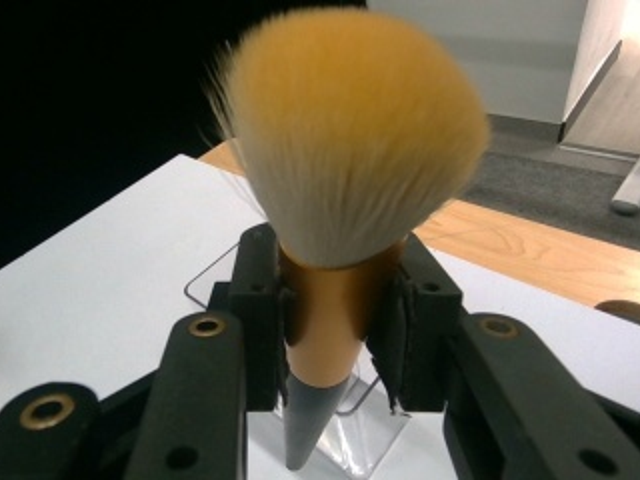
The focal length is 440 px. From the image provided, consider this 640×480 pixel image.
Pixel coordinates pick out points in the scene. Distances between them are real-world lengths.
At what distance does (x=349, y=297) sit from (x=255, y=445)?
9.70 inches

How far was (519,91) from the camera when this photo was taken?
1587mm

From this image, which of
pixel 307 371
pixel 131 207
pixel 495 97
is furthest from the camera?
pixel 495 97

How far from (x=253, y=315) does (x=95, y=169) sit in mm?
938

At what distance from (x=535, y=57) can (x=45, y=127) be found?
4.843 ft

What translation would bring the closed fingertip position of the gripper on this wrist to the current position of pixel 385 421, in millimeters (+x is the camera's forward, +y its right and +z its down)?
(139, 37, 97)

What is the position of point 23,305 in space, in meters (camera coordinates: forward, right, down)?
(0.428, -0.311, 0.068)

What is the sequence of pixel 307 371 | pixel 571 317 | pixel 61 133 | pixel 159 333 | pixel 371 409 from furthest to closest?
pixel 61 133
pixel 159 333
pixel 571 317
pixel 371 409
pixel 307 371

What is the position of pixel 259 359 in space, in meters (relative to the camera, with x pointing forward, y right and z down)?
(0.079, -0.011, 0.022)

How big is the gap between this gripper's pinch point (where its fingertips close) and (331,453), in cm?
20.6

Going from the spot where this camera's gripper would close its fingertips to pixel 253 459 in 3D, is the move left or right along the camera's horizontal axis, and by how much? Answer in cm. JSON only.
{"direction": "left", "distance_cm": 4.4}

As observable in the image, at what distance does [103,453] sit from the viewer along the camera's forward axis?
58 mm

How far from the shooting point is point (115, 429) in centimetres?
6.2

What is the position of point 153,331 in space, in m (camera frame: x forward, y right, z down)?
(0.378, -0.150, 0.082)

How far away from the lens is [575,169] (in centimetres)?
148.8

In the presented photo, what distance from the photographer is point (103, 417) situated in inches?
2.33

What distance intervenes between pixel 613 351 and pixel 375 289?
0.975ft

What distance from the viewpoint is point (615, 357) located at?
0.306 meters

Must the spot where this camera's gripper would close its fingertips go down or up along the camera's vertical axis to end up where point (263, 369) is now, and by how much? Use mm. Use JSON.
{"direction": "down", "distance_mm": 17}

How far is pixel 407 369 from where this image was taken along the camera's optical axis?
80mm

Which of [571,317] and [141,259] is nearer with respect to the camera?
[571,317]

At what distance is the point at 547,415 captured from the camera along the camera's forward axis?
5.5 cm

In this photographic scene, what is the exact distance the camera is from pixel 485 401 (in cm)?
6.3

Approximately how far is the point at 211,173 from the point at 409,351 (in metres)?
0.525

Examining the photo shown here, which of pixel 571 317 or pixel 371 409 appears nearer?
pixel 371 409

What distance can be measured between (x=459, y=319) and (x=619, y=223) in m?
1.456

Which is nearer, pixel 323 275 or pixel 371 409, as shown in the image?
pixel 323 275
